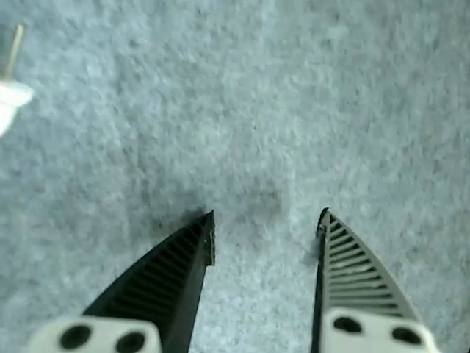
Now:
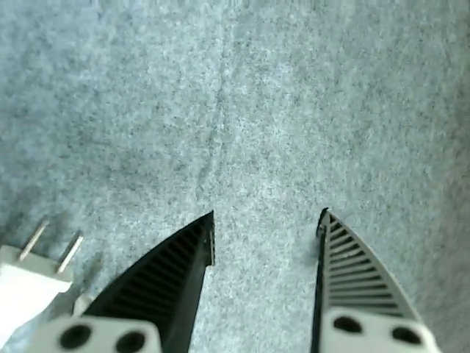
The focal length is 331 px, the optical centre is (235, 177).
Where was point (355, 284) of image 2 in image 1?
on the gripper
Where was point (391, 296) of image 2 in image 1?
on the gripper
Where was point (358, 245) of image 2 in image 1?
on the gripper
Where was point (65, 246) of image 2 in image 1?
out of view
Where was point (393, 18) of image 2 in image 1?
out of view
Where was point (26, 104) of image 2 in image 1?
out of view
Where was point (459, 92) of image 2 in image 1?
out of view
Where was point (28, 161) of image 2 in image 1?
out of view
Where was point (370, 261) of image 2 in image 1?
on the gripper
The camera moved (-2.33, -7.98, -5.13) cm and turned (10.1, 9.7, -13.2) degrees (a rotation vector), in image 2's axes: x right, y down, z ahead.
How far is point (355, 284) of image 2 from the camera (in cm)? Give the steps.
In image 1: it moves with the camera, so can't triangulate
Depth by eye ≈ 9.0 cm
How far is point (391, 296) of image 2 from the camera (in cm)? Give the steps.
In image 1: it moves with the camera, so can't triangulate
Depth by eye ≈ 8.5 cm
